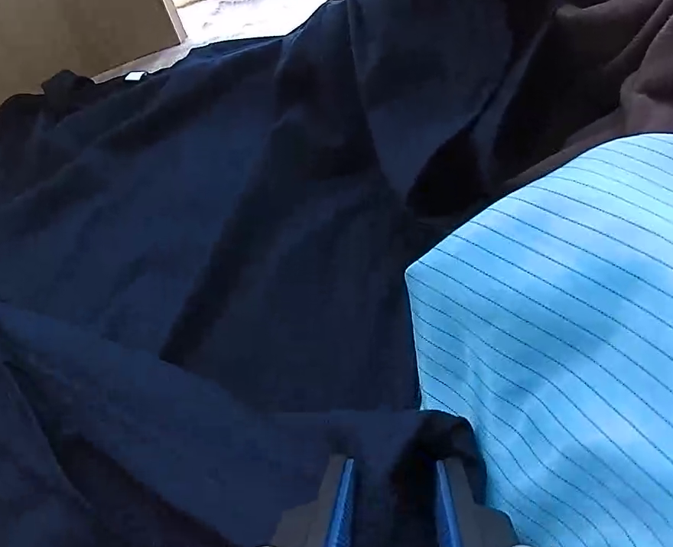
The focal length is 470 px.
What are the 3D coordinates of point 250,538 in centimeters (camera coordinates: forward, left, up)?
(13.1, 3.0, -8.3)

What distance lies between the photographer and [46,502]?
0.177 metres

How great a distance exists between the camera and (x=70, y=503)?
0.174 meters

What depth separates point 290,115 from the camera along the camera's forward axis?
267mm

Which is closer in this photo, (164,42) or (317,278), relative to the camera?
(317,278)

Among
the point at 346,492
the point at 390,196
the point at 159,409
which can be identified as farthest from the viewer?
the point at 390,196

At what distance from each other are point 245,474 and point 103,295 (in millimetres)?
162

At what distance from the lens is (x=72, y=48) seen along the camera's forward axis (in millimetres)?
428

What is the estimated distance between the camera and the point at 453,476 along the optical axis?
9.8cm

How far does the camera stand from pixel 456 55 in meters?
0.182

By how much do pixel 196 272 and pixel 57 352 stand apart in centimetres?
8.2

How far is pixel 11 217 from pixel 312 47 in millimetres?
269

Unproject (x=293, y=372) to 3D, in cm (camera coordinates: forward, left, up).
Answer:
(19.9, 1.9, -4.2)

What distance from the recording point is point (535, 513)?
9.1cm

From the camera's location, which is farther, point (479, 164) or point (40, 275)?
point (40, 275)

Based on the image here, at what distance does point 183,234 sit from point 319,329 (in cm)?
10.5

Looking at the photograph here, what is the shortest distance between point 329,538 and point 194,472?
90mm

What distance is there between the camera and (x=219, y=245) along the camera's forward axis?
9.54 inches

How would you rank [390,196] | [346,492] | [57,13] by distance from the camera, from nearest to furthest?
[346,492] → [390,196] → [57,13]

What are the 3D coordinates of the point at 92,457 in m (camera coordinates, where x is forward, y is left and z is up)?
(0.177, 0.110, -0.076)

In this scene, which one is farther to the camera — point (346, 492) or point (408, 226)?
point (408, 226)

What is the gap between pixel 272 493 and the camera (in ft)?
0.452
